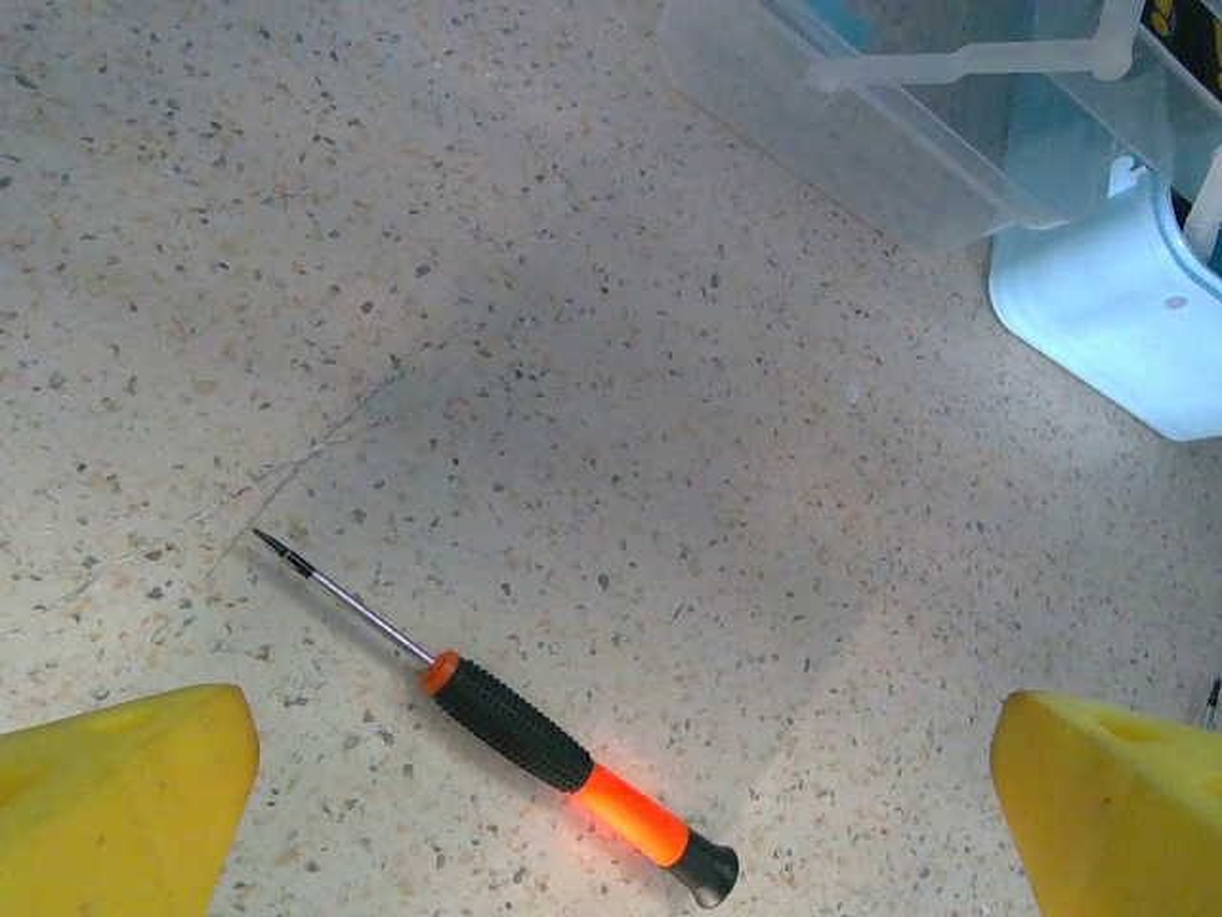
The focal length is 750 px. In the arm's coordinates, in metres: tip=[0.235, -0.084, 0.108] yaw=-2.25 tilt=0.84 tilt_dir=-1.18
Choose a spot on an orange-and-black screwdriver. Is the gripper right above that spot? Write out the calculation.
Orange-and-black screwdriver: at (554, 746)
Spot straight below the gripper: (442, 690)
Gap right in the picture: about 0.027 m
Gap up in the picture: about -0.013 m
Picture right, in the arm's axes = (cos(yaw), sin(yaw)) = (cos(-2.25), sin(-2.25)) = (-0.628, -0.778)
Picture up, in the arm's axes = (-sin(yaw), cos(yaw)) = (0.778, -0.628)
Move = gap right * picture right + gap up * picture up = 0.027 * (-0.628, -0.778) + (-0.013) * (0.778, -0.628) = (-0.027, -0.013) m
Target = tip + move = (0.235, -0.084) + (-0.027, -0.013) = (0.208, -0.097) m
Length of the move = sqrt((-0.027)^2 + (-0.013)^2) = 0.030 m
Lined up (within 0.02 m)? 0.030 >= 0.02, so no
